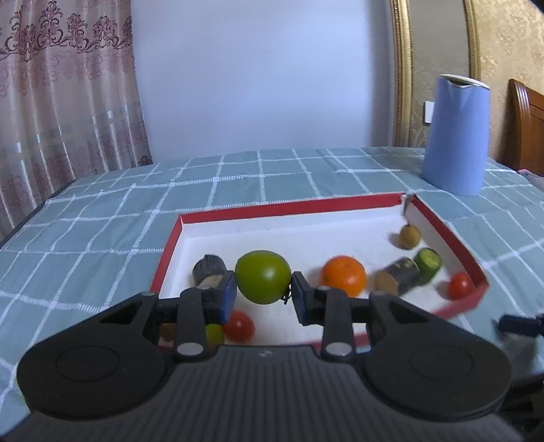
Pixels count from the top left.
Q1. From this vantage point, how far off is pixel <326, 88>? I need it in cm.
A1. 93.8 centimetres

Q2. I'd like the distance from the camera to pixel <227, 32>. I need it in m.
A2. 0.873 metres

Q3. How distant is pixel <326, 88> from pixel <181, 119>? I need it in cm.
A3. 68.5 centimetres

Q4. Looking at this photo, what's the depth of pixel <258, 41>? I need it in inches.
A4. 34.7 inches

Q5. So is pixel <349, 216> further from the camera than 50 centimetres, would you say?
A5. No

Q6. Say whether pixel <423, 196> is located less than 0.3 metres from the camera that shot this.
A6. No

